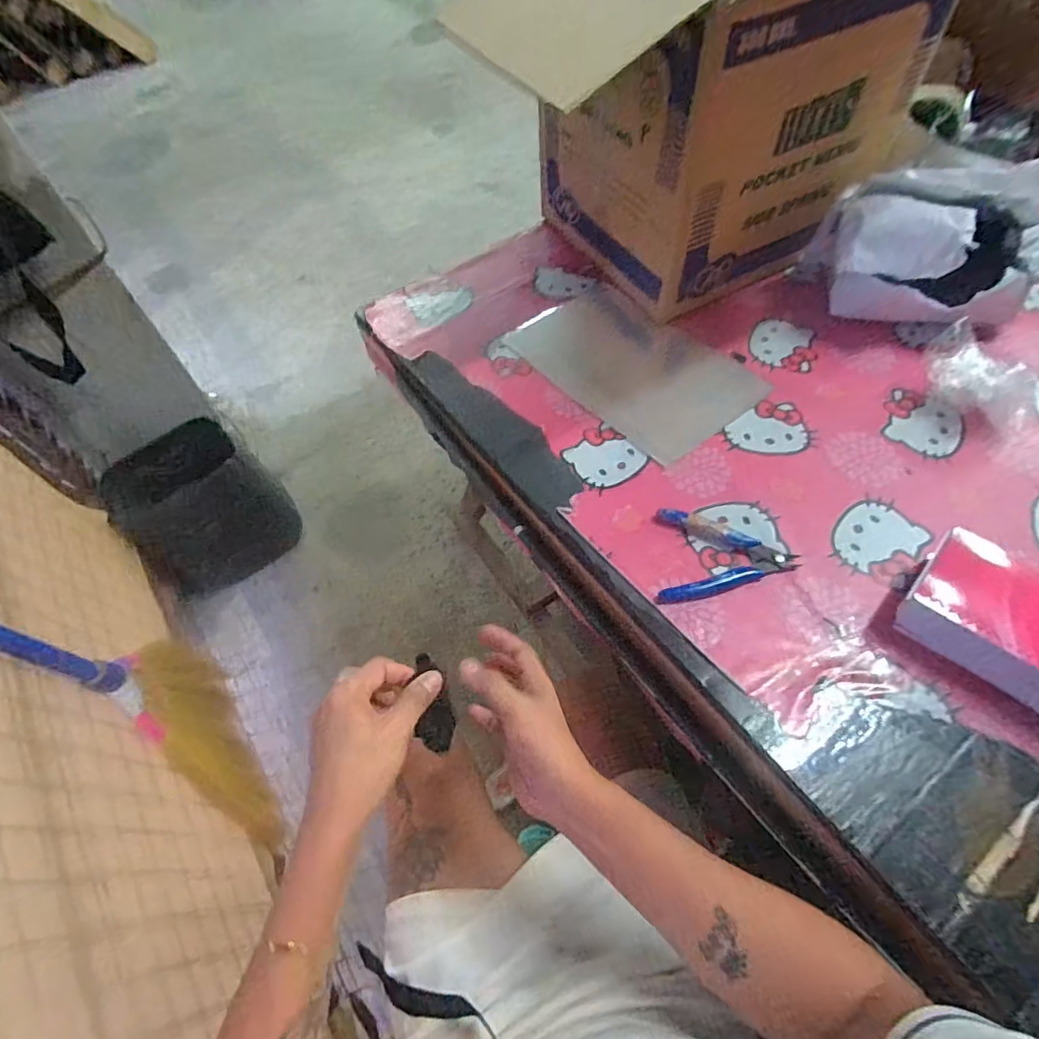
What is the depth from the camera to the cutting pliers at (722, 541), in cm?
49.5
